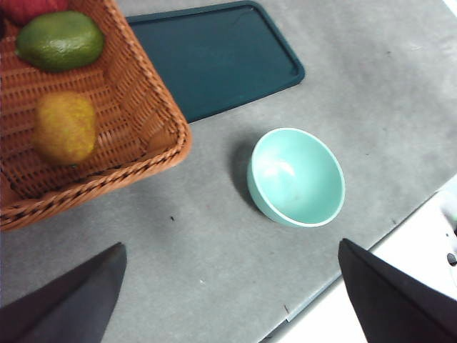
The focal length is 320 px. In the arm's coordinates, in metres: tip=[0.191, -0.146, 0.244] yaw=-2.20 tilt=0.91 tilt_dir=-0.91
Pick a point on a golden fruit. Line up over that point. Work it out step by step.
Golden fruit: pixel (65, 128)
Going straight down, the gripper lands at: (157, 312)
Error right in the image ≈ -0.103 m
Error up in the image ≈ 0.139 m
Image right, in the arm's axes = (cos(yaw), sin(yaw)) = (cos(-2.20), sin(-2.20)) = (-0.589, -0.808)
Image up, in the arm's axes = (-sin(yaw), cos(yaw)) = (0.808, -0.589)
Move = error right × image right + error up × image up = -0.103 × (-0.589, -0.808) + 0.139 × (0.808, -0.589) = (0.173, 0.001) m
Target = tip + move = (0.191, -0.146) + (0.173, 0.001) = (0.364, -0.145) m
Length of the move = √(0.173² + 0.001²) = 0.173 m
Lined up before moving (within 0.02 m)? 0.173 ≥ 0.02, so no
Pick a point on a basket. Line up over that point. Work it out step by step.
Basket: pixel (136, 107)
Going straight down, the gripper lands at: (157, 312)
Error right in the image ≈ -0.048 m
Error up in the image ≈ 0.197 m
Image right, in the arm's axes = (cos(yaw), sin(yaw)) = (cos(-2.20), sin(-2.20)) = (-0.589, -0.808)
Image up, in the arm's axes = (-sin(yaw), cos(yaw)) = (0.808, -0.589)
Move = error right × image right + error up × image up = -0.048 × (-0.589, -0.808) + 0.197 × (0.808, -0.589) = (0.187, -0.077) m
Target = tip + move = (0.191, -0.146) + (0.187, -0.077) = (0.378, -0.223) m
Length of the move = √(0.187² + (-0.077)²) = 0.202 m
Lined up before moving (within 0.02 m)? 0.202 ≥ 0.02, so no
